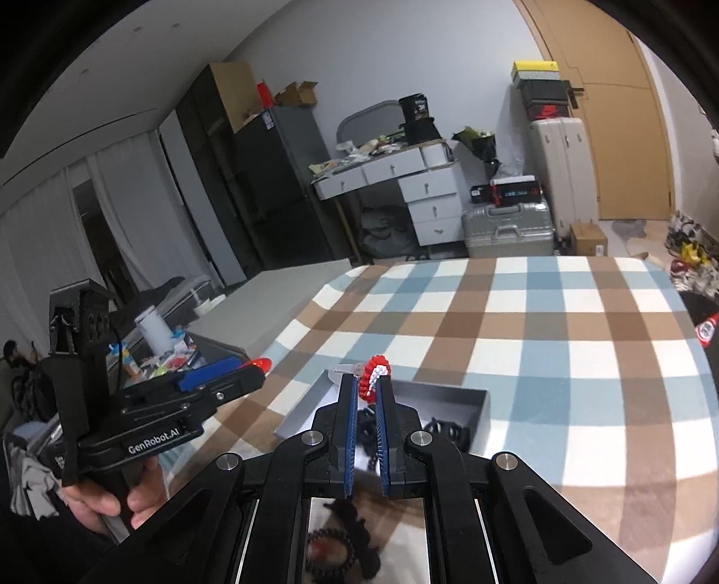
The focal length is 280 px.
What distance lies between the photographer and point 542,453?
186mm

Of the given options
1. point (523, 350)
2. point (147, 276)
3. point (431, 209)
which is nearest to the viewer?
point (523, 350)

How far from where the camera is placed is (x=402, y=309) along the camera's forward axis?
0.48 metres

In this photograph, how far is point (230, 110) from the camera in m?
1.69

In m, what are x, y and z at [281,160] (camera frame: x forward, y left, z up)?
(1.728, 0.624, 1.100)

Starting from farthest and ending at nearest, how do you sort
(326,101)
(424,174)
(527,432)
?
(326,101), (424,174), (527,432)

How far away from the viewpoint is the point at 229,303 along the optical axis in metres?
0.76

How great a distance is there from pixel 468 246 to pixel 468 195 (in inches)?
19.78

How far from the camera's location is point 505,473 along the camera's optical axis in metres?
0.06

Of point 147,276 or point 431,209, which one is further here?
point 147,276

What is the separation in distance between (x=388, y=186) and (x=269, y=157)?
3.071 feet

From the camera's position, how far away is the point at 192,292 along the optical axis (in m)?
1.50

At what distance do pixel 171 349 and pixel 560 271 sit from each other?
1.34 m

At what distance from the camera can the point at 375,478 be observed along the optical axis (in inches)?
7.06

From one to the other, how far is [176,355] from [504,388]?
3.648 feet

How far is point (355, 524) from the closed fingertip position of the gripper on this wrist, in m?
0.16

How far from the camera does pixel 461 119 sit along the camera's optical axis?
1483 millimetres

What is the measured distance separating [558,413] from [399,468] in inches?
9.24

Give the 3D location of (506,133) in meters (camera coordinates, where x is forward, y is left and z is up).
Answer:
(1.405, -0.935, 1.200)

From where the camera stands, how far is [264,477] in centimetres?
6.2

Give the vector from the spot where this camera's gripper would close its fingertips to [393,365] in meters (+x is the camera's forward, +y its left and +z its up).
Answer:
(0.239, -0.034, -0.036)

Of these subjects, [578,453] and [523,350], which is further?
[523,350]

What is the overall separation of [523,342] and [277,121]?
2.06 metres

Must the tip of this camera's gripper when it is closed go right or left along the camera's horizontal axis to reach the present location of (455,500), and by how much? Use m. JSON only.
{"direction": "right", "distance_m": 0.019}

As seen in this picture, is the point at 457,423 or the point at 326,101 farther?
the point at 326,101

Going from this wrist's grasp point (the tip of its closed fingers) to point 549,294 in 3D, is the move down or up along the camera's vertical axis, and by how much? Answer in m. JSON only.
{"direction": "up", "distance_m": 0.063}

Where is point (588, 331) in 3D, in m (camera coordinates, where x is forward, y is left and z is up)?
(0.273, -0.285, -0.025)
